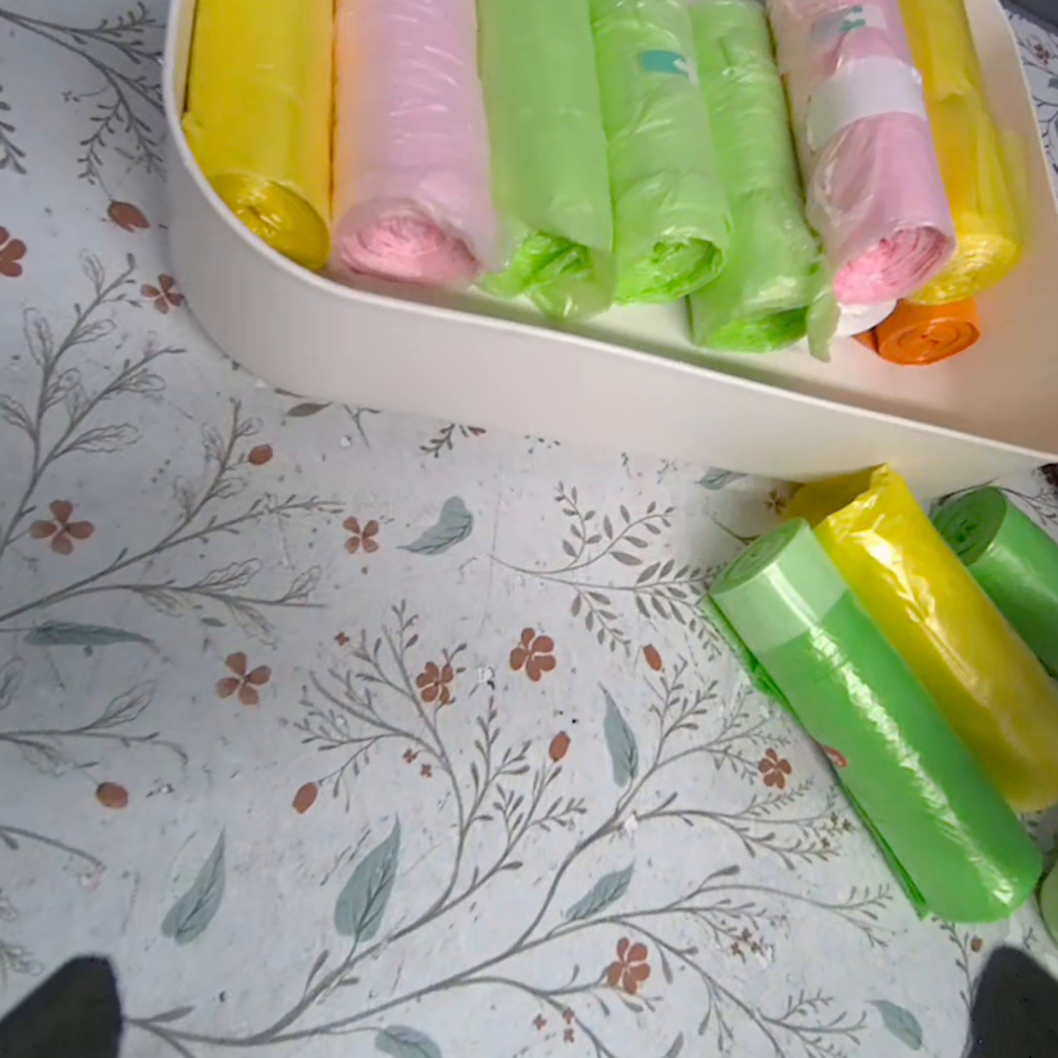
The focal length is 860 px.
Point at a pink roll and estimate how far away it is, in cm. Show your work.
Position in the image: (415, 218)
Opposite edges: (335, 76), (477, 77)
Apparent size = √((477 − 335)² + (77 − 76)²) = 142 px
Real size ≈ 4.5 cm
Distance from the camera = focal length × real size / apparent size = 860 × 4.5 / 142 = 27.3 cm
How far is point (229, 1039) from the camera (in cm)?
21.8
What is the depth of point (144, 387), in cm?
25.6
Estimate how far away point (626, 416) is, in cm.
28.3
